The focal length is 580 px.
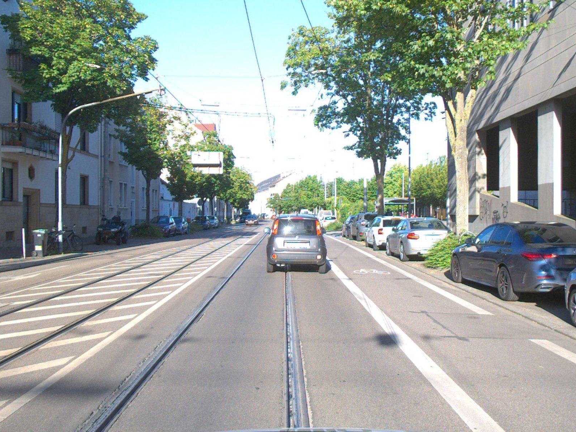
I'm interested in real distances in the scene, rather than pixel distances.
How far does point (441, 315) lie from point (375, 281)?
14.9ft

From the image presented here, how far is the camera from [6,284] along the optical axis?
44.4 ft

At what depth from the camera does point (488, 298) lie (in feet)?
37.7

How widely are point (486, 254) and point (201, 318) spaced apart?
652 cm

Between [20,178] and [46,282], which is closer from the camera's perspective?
[46,282]

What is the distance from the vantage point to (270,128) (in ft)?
101

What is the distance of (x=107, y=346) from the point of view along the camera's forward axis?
681cm

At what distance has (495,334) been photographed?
7.78 metres

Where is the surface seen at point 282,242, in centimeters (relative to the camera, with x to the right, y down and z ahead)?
(-14, 65, 1475)

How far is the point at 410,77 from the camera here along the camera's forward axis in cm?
1763

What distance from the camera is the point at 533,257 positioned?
10.3m

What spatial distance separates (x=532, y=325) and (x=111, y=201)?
3591 centimetres

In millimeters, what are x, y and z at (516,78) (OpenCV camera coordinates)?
(9203, -5285, 23326)

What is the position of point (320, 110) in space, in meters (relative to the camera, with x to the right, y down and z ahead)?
(1.60, -4.92, 28.49)

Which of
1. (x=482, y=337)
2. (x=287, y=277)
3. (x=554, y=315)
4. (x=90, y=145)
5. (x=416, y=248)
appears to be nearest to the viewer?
(x=482, y=337)

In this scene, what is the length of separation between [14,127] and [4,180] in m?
2.60

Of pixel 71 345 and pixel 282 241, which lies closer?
pixel 71 345

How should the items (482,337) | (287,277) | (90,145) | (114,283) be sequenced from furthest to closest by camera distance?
(90,145)
(287,277)
(114,283)
(482,337)

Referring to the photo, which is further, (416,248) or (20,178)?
(20,178)

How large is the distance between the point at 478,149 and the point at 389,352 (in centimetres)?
2350

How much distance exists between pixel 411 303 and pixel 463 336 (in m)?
2.82

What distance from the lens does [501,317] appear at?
9170mm

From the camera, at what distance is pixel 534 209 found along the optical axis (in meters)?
22.1
